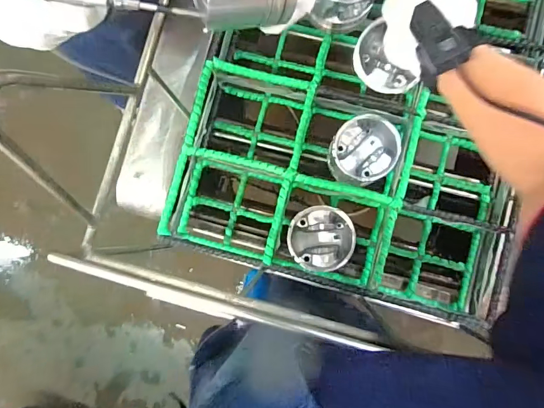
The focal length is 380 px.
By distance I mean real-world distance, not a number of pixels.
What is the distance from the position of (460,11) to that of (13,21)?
1.519 feet

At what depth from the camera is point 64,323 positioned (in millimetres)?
1355

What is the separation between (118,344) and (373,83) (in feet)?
4.066

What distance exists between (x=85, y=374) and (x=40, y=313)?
0.884 ft

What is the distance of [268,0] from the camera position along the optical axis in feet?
1.184

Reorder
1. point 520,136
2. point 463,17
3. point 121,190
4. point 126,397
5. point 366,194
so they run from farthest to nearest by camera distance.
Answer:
1. point 126,397
2. point 121,190
3. point 366,194
4. point 463,17
5. point 520,136

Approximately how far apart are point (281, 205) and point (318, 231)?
8.0 centimetres

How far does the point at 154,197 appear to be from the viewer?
0.625m

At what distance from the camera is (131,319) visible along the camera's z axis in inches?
52.76

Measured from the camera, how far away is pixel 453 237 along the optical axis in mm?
804

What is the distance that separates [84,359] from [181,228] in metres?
0.974

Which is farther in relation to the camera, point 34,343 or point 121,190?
point 34,343

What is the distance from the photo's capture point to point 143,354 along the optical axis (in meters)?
1.332

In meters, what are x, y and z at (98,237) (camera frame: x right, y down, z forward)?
(-0.624, 0.121, 1.380)

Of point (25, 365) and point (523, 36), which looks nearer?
point (523, 36)

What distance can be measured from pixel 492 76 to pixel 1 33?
468 millimetres

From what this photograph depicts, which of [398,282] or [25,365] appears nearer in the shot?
[398,282]

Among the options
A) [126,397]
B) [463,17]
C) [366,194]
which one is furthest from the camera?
[126,397]

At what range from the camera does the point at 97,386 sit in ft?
4.297

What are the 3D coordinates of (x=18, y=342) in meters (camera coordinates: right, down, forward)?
(-0.878, 0.481, 1.333)

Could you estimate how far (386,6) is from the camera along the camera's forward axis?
1.522 feet

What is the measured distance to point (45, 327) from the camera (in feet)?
4.420

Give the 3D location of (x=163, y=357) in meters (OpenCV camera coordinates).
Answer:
(-0.373, 0.529, 1.322)
